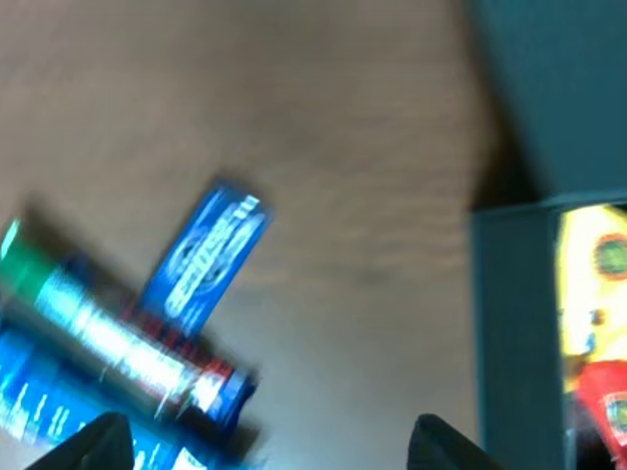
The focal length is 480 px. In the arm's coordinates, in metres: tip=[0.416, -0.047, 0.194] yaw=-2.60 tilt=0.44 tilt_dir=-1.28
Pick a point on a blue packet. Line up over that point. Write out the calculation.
Blue packet: pixel (224, 229)
Going straight down, the gripper lands at: (226, 311)
Gap right in the picture ≈ -0.002 m
Gap up in the picture ≈ 0.049 m
Picture right, in the arm's axes = (cos(yaw), sin(yaw)) = (cos(-2.60), sin(-2.60)) = (-0.857, -0.516)
Picture up, in the arm's axes = (-sin(yaw), cos(yaw)) = (0.516, -0.857)
Move = gap right * picture right + gap up * picture up = -0.002 * (-0.857, -0.516) + 0.049 * (0.516, -0.857) = (0.027, -0.041) m
Goal = tip + move = (0.416, -0.047) + (0.027, -0.041) = (0.443, -0.088) m
Distance to move = sqrt(0.027^2 + (-0.041)^2) = 0.049 m
Already lined up (within 0.02 m)? 0.049 >= 0.02, so no
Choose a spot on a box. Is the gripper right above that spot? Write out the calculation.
Box: pixel (612, 73)
Going straight down, the gripper lands at: (226, 311)
Gap right in the picture ≈ 0.209 m
Gap up in the picture ≈ 0.137 m
Picture right, in the arm's axes = (cos(yaw), sin(yaw)) = (cos(-2.60), sin(-2.60)) = (-0.857, -0.516)
Picture up, in the arm's axes = (-sin(yaw), cos(yaw)) = (0.516, -0.857)
Move = gap right * picture right + gap up * picture up = 0.209 * (-0.857, -0.516) + 0.137 * (0.516, -0.857) = (-0.108, -0.225) m
Goal = tip + move = (0.416, -0.047) + (-0.108, -0.225) = (0.308, -0.272) m
Distance to move = sqrt((-0.108)^2 + (-0.225)^2) = 0.250 m
Lined up (within 0.02 m)? 0.250 >= 0.02, so no
